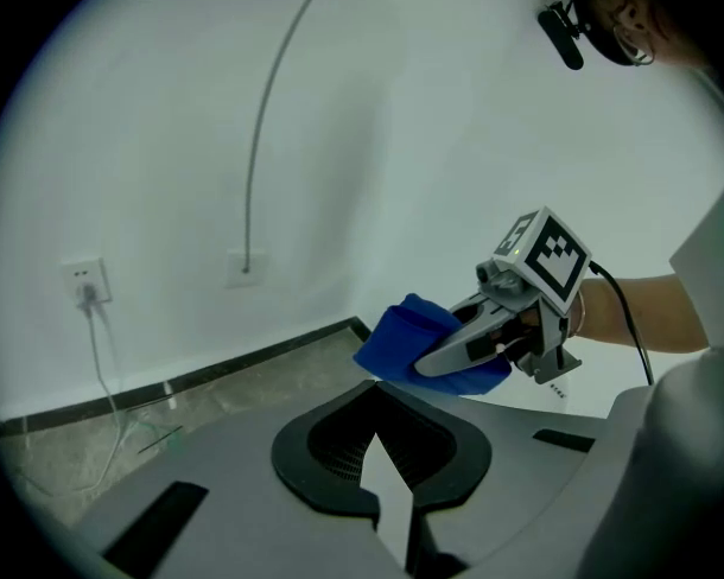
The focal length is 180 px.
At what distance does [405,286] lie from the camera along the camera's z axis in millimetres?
775

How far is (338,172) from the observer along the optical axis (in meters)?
0.39

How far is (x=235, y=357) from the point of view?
1.615ft

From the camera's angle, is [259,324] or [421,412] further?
[259,324]

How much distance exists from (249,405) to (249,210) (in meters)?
0.57

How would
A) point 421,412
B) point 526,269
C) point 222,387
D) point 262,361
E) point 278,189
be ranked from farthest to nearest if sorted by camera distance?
point 262,361 > point 222,387 > point 278,189 > point 526,269 > point 421,412

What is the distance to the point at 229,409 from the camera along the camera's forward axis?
423 mm

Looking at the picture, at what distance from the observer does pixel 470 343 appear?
5.28 inches

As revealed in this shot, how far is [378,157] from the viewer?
0.42m

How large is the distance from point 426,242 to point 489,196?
306 millimetres

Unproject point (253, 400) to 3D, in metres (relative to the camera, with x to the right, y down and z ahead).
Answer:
(-0.361, 0.363, 0.485)

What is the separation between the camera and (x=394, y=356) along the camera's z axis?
0.16 m

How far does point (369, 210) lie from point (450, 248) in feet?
1.14

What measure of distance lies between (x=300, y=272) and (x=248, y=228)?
0.21 metres

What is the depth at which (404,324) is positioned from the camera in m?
0.15

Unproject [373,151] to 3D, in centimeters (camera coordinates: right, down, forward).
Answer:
(2.6, -36.1, 40.1)

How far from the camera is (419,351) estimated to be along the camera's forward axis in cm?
15.0

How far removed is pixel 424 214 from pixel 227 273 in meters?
0.71

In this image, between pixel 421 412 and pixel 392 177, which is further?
pixel 392 177

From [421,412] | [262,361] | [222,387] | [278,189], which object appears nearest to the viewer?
[421,412]

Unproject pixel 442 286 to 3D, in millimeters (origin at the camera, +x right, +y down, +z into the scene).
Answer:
(322, -13, 683)

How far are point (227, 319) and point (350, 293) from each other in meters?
0.50
